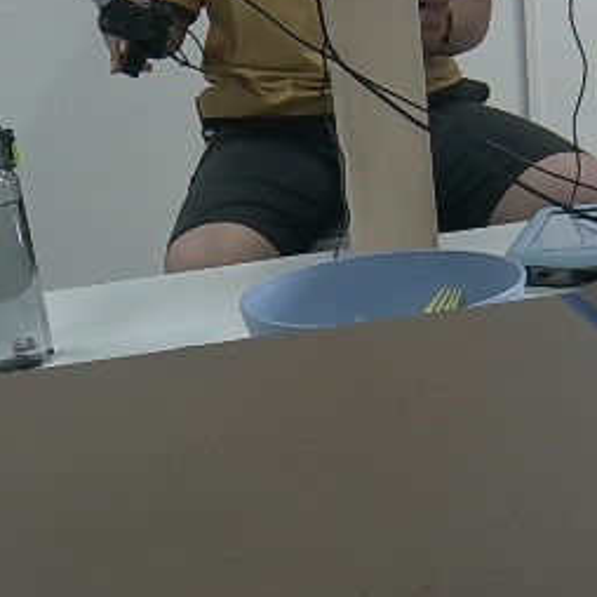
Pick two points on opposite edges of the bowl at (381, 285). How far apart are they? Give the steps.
Real size ≈ 19.6 cm
Edge pixels: (240, 307), (517, 265)
Apparent size = √((517 - 240)² + (307 - 265)²) = 280 px
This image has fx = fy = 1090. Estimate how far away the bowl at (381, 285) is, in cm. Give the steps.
Depth = focal length × real size / apparent size = 1090 × 19.6 / 280 = 76.3 cm
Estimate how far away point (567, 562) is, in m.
0.366
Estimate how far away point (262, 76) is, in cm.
162.0
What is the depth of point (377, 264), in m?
0.844
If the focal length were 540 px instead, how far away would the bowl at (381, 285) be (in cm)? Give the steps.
Depth = focal length × real size / apparent size = 540 × 19.6 / 280 = 37.8 cm
